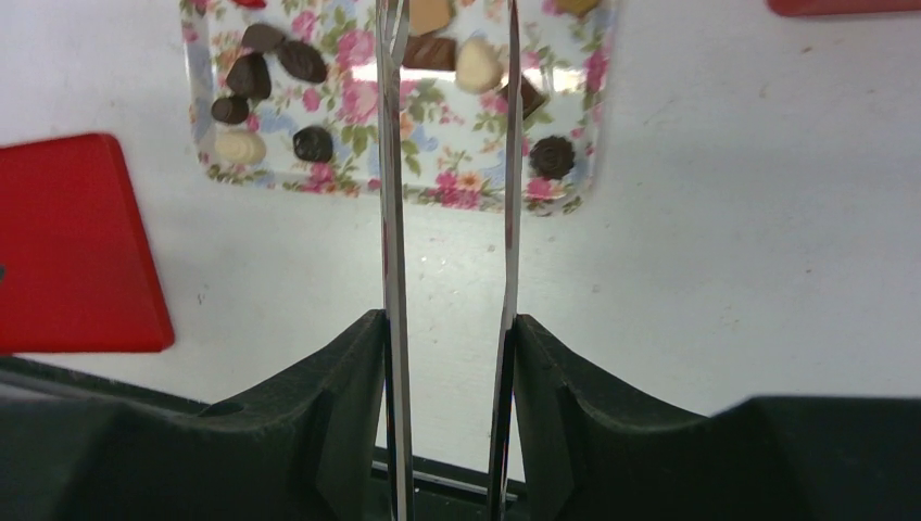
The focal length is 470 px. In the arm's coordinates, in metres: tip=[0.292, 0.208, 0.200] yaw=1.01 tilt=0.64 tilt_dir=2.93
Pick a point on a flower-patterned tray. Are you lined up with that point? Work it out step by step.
Flower-patterned tray: pixel (452, 119)
Spot straight below the gripper: (519, 213)
Gap right in the picture: about -0.047 m
Gap up in the picture: about 0.062 m
Picture right, in the arm's axes = (cos(yaw), sin(yaw)) = (cos(1.01), sin(1.01)) = (0.532, 0.847)
Picture up, in the arm's axes = (-sin(yaw), cos(yaw)) = (-0.847, 0.532)
Move = gap right * picture right + gap up * picture up = -0.047 * (0.532, 0.847) + 0.062 * (-0.847, 0.532) = (-0.078, -0.007) m
New position = tip + move = (0.292, 0.208) + (-0.078, -0.007) = (0.214, 0.201) m
Distance to move = sqrt((-0.078)^2 + (-0.007)^2) = 0.078 m
Lined up (within 0.02 m)? 0.078 >= 0.02, so no
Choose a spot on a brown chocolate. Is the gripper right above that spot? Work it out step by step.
Brown chocolate: pixel (302, 62)
Spot straight below the gripper: (519, 213)
Gap right in the picture: about -0.149 m
Gap up in the picture: about 0.100 m
Picture right, in the arm's axes = (cos(yaw), sin(yaw)) = (cos(1.01), sin(1.01)) = (0.532, 0.847)
Picture up, in the arm's axes = (-sin(yaw), cos(yaw)) = (-0.847, 0.532)
Move = gap right * picture right + gap up * picture up = -0.149 * (0.532, 0.847) + 0.100 * (-0.847, 0.532) = (-0.164, -0.073) m
New position = tip + move = (0.292, 0.208) + (-0.164, -0.073) = (0.128, 0.135) m
Distance to move = sqrt((-0.164)^2 + (-0.073)^2) = 0.180 m
Lined up (within 0.02 m)? 0.180 >= 0.02, so no
